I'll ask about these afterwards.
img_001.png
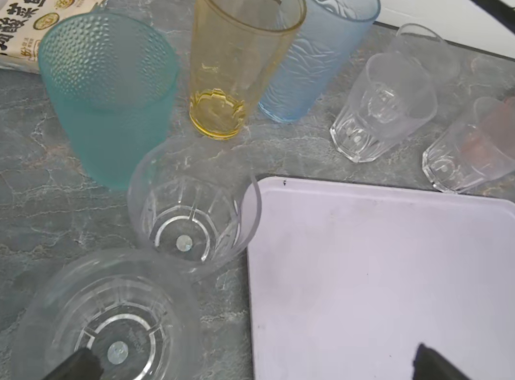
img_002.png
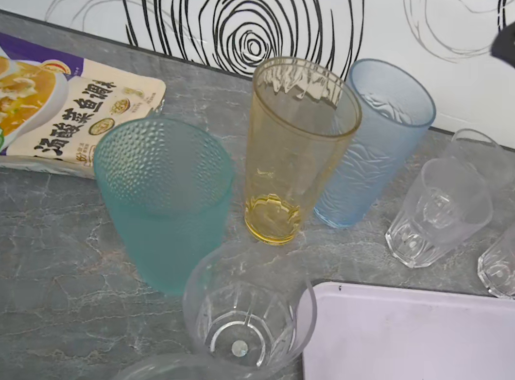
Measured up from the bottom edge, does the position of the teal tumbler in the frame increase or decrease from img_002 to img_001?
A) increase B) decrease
A
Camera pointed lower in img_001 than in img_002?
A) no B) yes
B
